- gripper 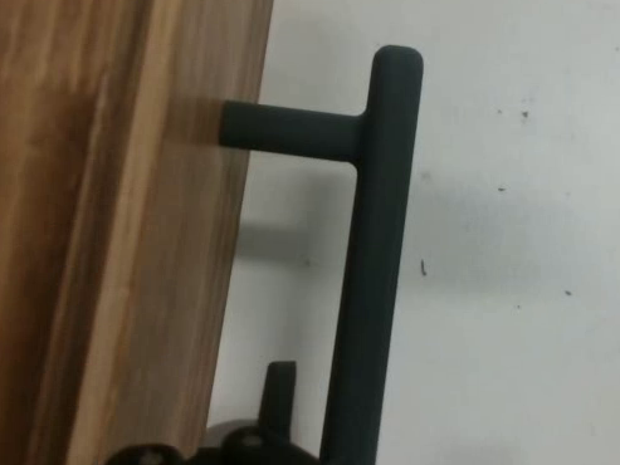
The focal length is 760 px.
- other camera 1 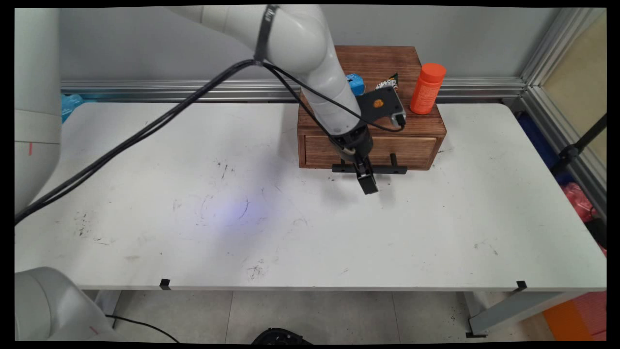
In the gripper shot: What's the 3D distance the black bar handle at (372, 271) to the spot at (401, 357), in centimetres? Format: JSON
{"result_cm": 7.6}
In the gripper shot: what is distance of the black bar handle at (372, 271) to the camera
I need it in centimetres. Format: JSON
{"result_cm": 21.3}
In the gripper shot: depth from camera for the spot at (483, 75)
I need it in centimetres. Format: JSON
{"result_cm": 29.6}
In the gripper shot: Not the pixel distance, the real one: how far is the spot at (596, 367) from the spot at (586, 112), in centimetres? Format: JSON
{"result_cm": 9.7}
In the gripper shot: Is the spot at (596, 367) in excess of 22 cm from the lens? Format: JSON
{"result": true}
